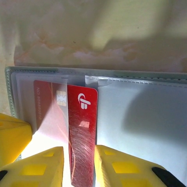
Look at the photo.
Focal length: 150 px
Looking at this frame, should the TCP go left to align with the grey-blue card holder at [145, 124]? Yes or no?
no
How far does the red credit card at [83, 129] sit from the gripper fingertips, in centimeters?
Looks like 1.8 cm.
